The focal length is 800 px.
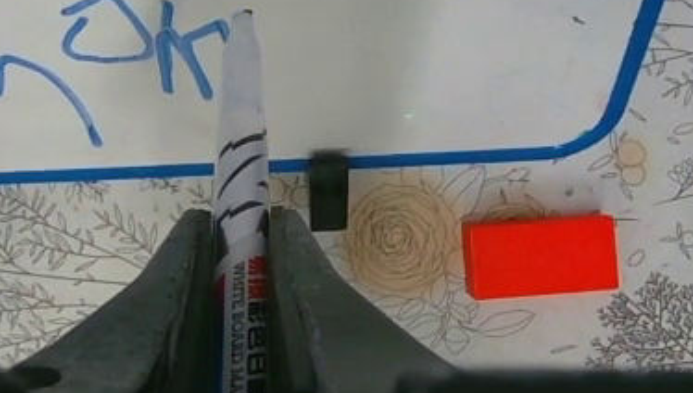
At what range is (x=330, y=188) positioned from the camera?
0.263 meters

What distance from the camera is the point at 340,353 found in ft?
0.278

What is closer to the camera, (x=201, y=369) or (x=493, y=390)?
(x=493, y=390)

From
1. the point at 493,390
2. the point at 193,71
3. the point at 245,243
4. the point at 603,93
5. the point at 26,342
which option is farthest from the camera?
the point at 26,342

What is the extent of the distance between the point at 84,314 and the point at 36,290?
0.020m

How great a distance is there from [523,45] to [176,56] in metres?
0.101

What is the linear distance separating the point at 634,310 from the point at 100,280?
19.3cm

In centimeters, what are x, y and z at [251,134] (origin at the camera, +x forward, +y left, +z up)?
(15.2, 1.9, 1.2)

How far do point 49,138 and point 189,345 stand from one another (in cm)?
18.2

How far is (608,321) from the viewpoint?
1.002 ft

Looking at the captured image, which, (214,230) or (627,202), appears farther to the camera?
(627,202)

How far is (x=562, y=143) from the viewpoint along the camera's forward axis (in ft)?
0.891

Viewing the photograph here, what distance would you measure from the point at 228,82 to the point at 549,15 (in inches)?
4.30

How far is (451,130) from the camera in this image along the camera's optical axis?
264 millimetres

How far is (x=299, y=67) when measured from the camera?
9.32 inches

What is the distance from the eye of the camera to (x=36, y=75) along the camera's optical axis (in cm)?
22.8

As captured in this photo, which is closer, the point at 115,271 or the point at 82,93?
the point at 82,93

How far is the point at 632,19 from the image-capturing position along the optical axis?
0.233m

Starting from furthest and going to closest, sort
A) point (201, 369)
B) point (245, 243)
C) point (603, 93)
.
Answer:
1. point (603, 93)
2. point (245, 243)
3. point (201, 369)

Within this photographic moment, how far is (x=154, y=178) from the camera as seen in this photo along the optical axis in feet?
0.939

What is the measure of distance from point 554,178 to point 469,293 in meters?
0.052

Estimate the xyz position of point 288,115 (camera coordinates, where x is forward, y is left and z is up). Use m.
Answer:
(0.252, 0.019, 0.026)

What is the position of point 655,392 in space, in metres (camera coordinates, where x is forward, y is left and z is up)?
(0.036, -0.013, -0.008)
